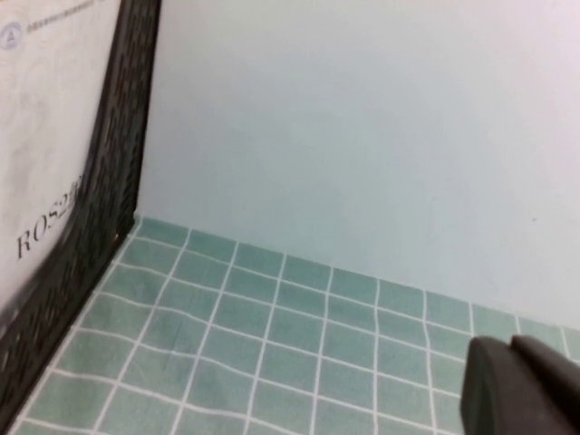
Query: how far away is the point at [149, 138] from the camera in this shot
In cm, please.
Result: ~48.7 cm.
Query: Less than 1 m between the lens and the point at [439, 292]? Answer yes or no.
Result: Yes.
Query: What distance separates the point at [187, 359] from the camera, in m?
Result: ~0.424 m.
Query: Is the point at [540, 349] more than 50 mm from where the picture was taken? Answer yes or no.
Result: Yes.
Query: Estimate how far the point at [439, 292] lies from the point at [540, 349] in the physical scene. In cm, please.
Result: ~47.0 cm.
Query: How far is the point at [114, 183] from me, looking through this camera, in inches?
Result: ~16.8 in.
